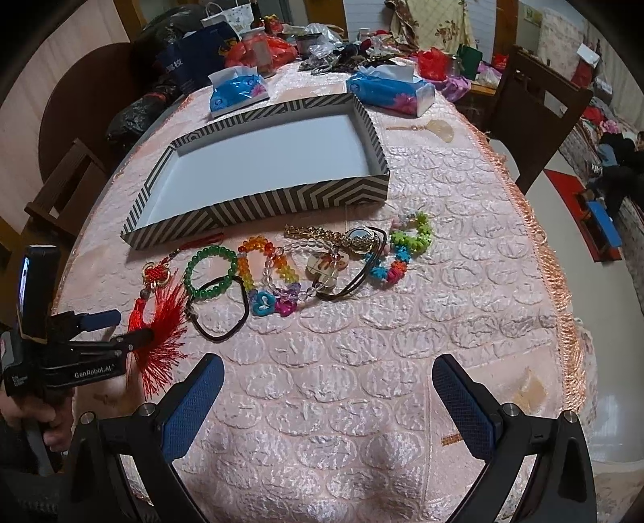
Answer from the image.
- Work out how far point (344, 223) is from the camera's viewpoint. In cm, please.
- It's roughly 23 centimetres from the lens.
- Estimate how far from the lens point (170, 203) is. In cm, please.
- Roughly 29 centimetres.
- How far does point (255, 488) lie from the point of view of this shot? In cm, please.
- The depth is 14 centimetres.
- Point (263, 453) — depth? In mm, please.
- I'd estimate 152 millimetres.
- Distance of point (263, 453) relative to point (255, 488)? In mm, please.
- I'd say 34 millimetres.
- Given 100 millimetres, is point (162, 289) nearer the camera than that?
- No
